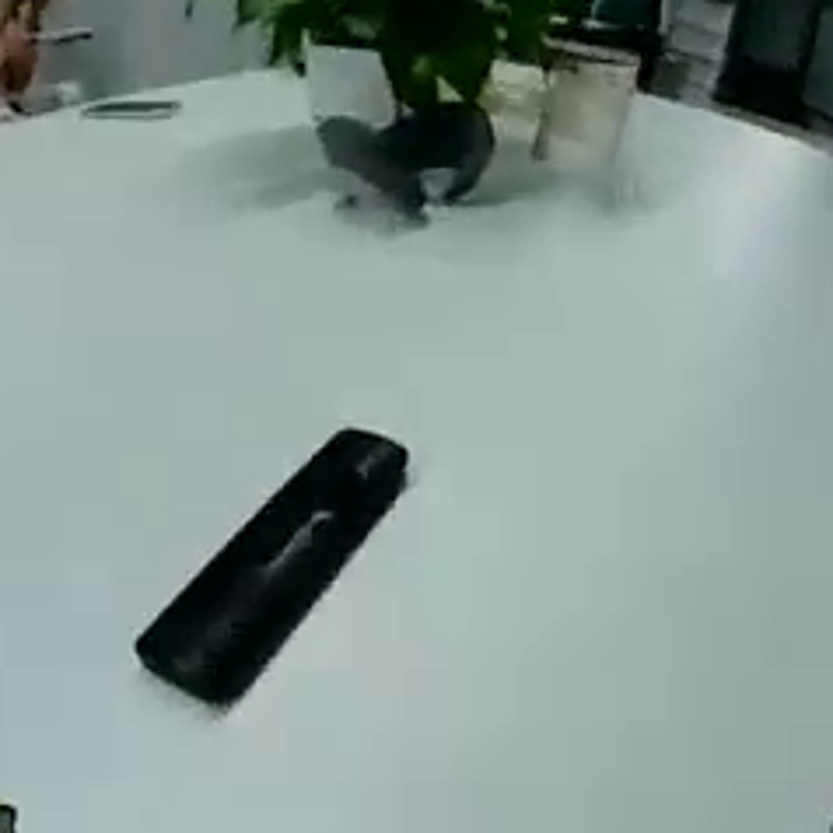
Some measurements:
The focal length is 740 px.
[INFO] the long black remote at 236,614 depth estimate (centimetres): 25.7
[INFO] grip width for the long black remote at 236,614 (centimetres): 4.1
